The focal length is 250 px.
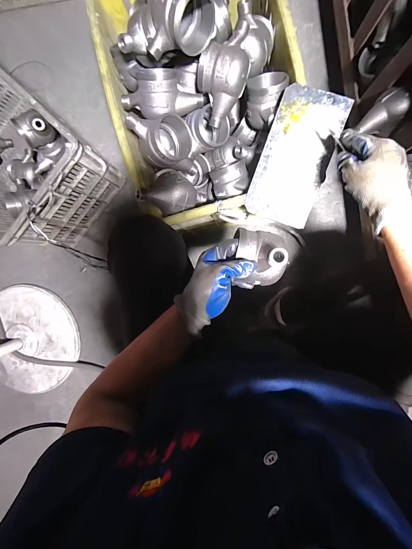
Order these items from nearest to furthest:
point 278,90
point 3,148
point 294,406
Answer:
point 294,406
point 278,90
point 3,148

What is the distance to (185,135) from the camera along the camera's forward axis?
0.464m

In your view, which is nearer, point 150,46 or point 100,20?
point 150,46

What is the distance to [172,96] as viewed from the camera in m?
0.466

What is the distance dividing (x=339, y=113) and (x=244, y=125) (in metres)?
0.200

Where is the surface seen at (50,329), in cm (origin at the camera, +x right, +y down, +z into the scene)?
(-52.0, 18.4, 82.0)

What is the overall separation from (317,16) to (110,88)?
64.9cm

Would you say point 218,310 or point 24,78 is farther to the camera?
point 24,78

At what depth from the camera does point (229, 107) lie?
1.586 feet

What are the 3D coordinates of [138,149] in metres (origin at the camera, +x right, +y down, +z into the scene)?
(-0.138, -0.256, 0.500)

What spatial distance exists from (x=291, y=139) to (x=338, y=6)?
448mm

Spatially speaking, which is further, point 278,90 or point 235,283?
point 278,90

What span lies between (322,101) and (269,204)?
199 mm

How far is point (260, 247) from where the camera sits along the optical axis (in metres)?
0.351

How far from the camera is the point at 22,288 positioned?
0.840 metres

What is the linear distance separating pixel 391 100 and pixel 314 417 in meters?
0.578

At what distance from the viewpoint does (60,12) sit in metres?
0.672

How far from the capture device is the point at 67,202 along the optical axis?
66.1 cm

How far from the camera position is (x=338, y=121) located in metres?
0.436

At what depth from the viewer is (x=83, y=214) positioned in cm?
74.6

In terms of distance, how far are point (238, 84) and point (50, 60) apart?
71.2 centimetres

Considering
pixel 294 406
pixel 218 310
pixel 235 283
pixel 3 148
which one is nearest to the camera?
pixel 294 406

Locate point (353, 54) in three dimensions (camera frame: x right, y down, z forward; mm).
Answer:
(343, -514, 570)
